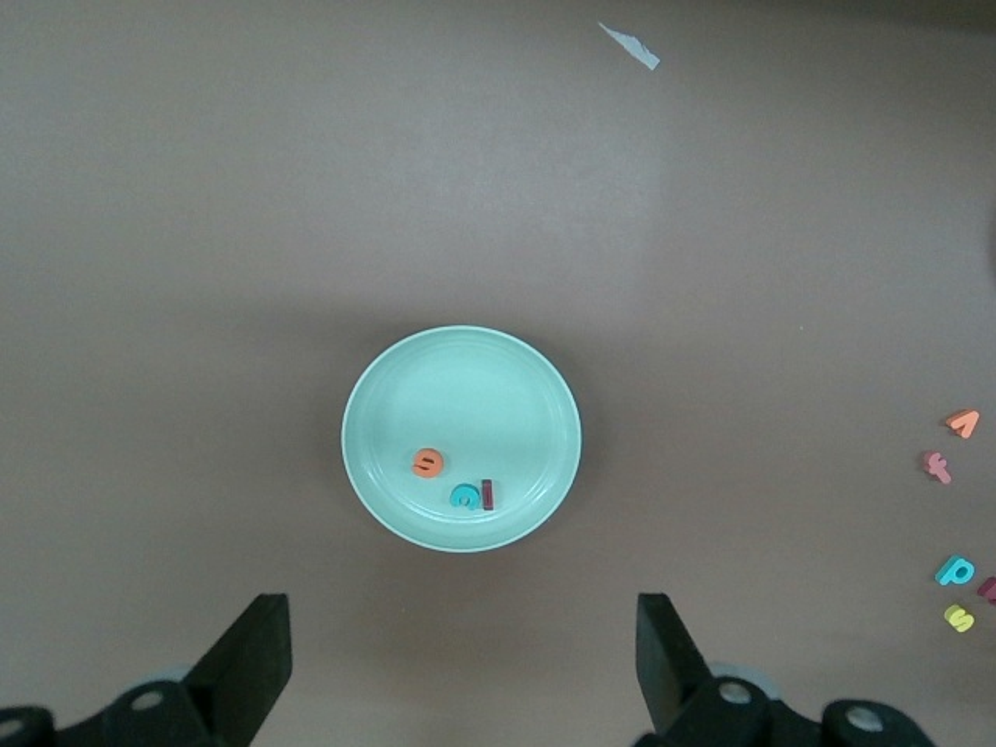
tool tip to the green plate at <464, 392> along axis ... 35.1 centimeters
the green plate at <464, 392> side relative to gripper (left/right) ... left
